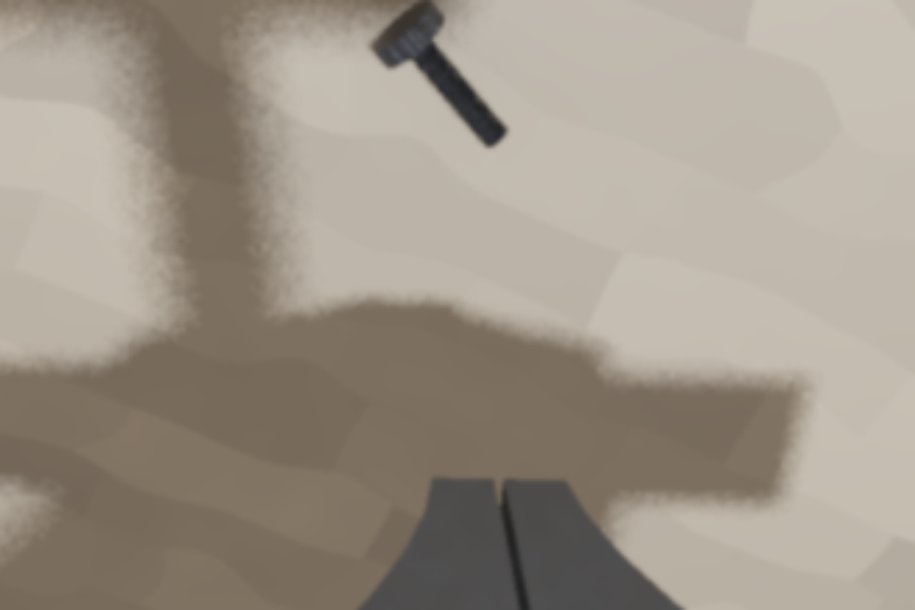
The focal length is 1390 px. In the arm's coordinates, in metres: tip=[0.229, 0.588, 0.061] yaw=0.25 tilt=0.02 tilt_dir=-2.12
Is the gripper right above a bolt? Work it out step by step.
Bolt: at (437, 68)
Going straight down, the gripper lands at: (464, 202)
Error right in the image ≈ -0.005 m
Error up in the image ≈ 0.021 m
Image right, in the arm's axes = (cos(yaw), sin(yaw)) = (cos(0.25), sin(0.25)) = (0.969, 0.247)
Image up, in the arm's axes = (-sin(yaw), cos(yaw)) = (-0.247, 0.969)
Move = error right · image right + error up · image up = -0.005 · (0.969, 0.247) + 0.021 · (-0.247, 0.969) = (-0.010, 0.019) m
New position = tip + move = (0.229, 0.588) + (-0.010, 0.019) = (0.219, 0.607) m
Distance to move = √((-0.010)² + 0.019²) = 0.021 m
Lined up (within 0.02 m)? 0.021 ≥ 0.02, so no
